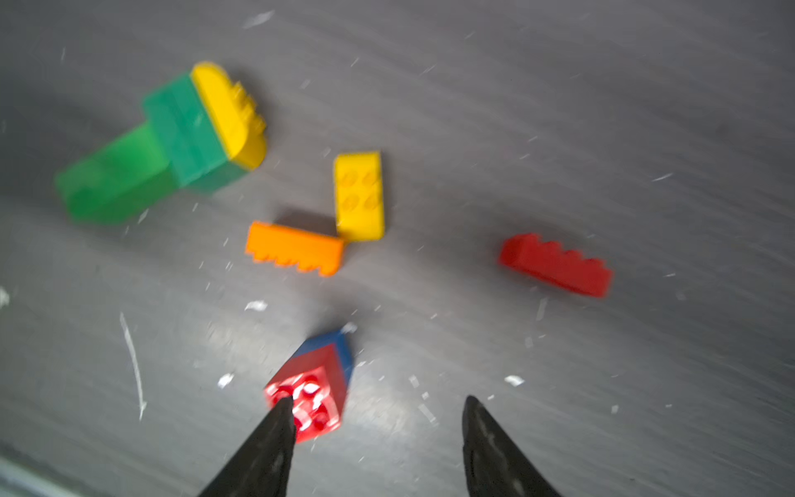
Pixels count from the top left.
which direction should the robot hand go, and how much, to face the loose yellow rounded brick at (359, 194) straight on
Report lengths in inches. 0.8 inches left, 1.3 inches up
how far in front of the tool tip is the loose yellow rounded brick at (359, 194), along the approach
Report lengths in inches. ~5.1 inches
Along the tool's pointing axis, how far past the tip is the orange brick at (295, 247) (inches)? ~4.1 inches
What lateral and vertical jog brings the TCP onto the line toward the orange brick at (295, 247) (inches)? 2.4 inches left, 0.3 inches up
